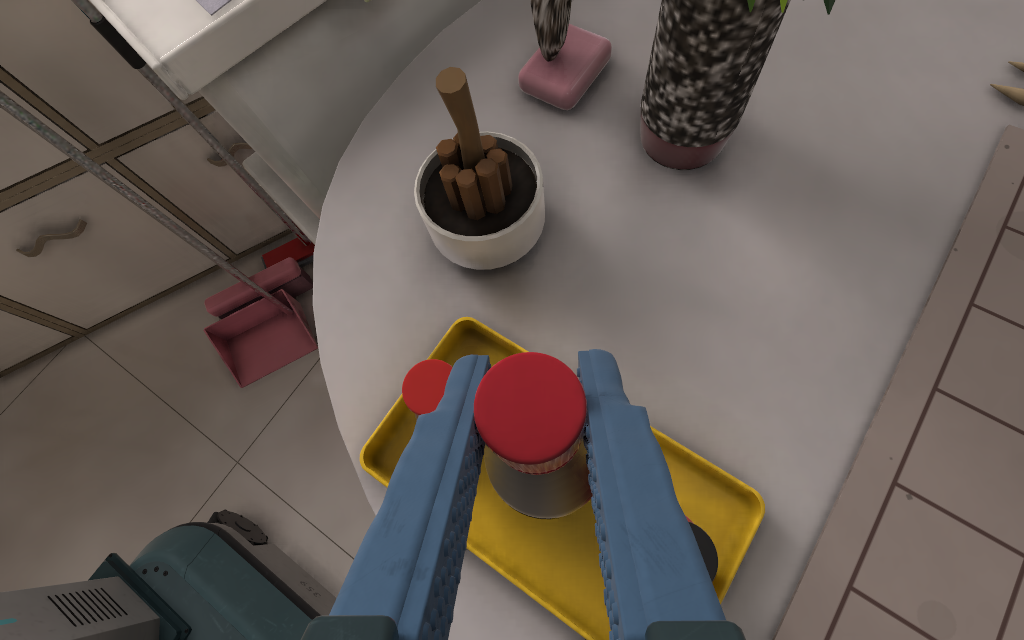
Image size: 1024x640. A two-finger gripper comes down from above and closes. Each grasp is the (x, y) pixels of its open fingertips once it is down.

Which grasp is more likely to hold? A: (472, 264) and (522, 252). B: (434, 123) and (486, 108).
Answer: B

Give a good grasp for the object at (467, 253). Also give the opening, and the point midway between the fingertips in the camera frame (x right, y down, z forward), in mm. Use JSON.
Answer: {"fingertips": [[430, 129], [492, 113]], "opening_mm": 39, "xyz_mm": [-31, -121, 318]}

